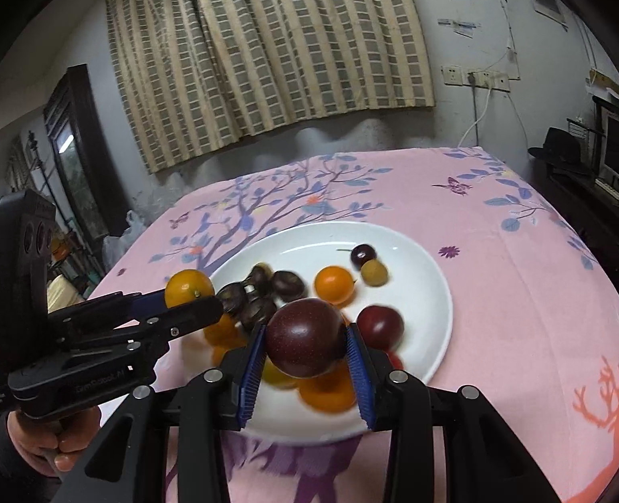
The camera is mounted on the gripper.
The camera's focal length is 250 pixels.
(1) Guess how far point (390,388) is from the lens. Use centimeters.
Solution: Close to 7.0 centimeters.
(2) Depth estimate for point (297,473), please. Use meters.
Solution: Approximately 0.121 meters.
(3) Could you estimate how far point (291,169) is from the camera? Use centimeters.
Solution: It's 60.7 centimeters away.
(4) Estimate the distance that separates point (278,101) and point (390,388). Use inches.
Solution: Approximately 39.0 inches.
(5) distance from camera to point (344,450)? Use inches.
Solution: Its depth is about 5.1 inches.
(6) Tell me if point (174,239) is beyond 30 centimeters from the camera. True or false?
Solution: true
